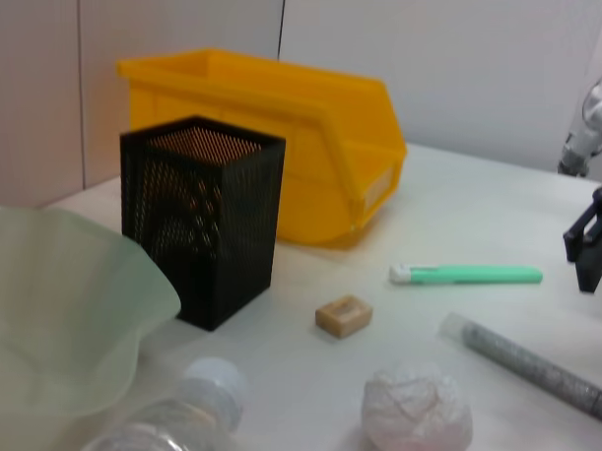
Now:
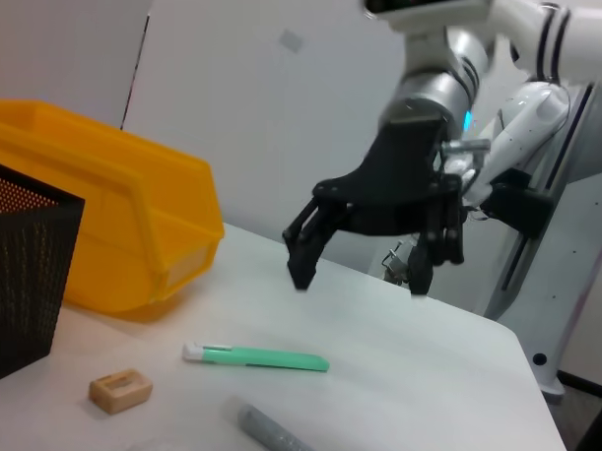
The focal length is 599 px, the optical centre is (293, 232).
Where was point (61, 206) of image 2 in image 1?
[266, 148]
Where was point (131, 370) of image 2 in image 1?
[349, 296]
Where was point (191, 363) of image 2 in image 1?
[399, 285]
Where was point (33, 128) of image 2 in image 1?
[209, 75]
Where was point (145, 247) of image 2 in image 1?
[340, 177]
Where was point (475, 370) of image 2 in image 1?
out of view
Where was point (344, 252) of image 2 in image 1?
[522, 154]
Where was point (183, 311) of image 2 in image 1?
[378, 235]
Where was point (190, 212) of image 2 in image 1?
[369, 134]
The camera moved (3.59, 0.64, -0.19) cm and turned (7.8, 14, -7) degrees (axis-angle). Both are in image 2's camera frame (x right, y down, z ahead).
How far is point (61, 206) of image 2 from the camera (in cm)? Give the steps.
Same point in image 1: (266, 148)
Lens distortion: small
Corrected for the turn = (266, 148) rotated by (-7.8, -14, 7) degrees = (122, 217)
Disparity in x = 122 - 61 = 61 px
Pixels from centre = 122 - 293 = -171 px
Depth = (focal length * move right - pixels from centre * move ahead) / disparity = (599 * 3.59 - (-171) * (-0.19)) / 61 = (2150.41 - 32.49) / 61 = 2117.92 / 61 = 34.7 cm
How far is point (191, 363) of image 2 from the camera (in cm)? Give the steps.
Same point in image 1: (399, 285)
Lens distortion: small
Corrected for the turn = (399, 285) rotated by (-7.8, -14, 7) degrees = (240, 372)
Disparity in x = 240 - 191 = 49 px
Pixels from centre = 240 - 293 = -53 px
Depth = (focal length * move right - pixels from centre * move ahead) / disparity = (599 * 3.59 - (-53) * (-0.19)) / 49 = (2150.41 - 10.07) / 49 = 2140.34 / 49 = 43.7 cm
